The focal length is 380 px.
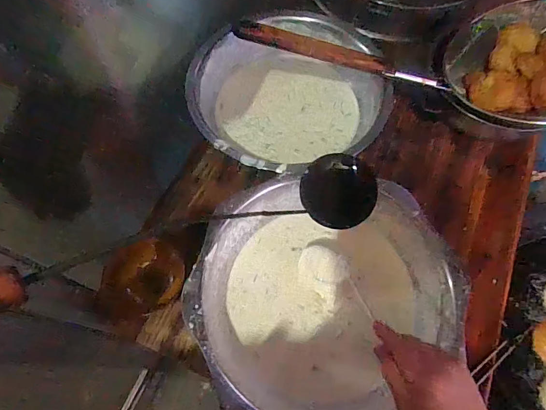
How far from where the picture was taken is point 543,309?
693mm

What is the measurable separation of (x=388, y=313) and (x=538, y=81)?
1.449ft

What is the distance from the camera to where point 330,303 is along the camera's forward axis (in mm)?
557

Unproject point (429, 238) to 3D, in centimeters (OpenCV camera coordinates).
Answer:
(22.2, 4.8, 53.4)

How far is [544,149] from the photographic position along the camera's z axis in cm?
99.8

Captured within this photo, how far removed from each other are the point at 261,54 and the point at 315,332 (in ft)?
1.741

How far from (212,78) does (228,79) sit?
0.143 feet

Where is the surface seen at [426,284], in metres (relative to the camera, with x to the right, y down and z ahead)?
(0.216, 0.112, 0.530)

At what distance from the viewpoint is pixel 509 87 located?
609 mm

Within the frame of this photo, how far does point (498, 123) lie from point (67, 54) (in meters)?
0.685

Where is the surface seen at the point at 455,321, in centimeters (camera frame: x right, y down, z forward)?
(23.3, 14.9, 48.0)

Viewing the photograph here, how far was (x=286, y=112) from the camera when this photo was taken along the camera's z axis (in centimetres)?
70.5

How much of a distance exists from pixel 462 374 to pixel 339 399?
232 millimetres

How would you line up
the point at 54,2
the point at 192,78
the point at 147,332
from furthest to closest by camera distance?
1. the point at 192,78
2. the point at 147,332
3. the point at 54,2

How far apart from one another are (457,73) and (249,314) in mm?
540

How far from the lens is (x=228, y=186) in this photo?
66.5 centimetres

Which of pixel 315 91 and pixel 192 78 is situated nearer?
pixel 192 78

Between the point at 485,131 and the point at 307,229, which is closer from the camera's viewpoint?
the point at 307,229

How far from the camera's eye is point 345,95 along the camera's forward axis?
2.344ft

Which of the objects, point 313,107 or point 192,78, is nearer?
point 192,78

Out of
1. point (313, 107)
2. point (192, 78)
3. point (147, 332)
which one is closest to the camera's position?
point (147, 332)

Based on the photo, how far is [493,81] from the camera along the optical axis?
2.062 feet

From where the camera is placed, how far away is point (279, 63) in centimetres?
74.9
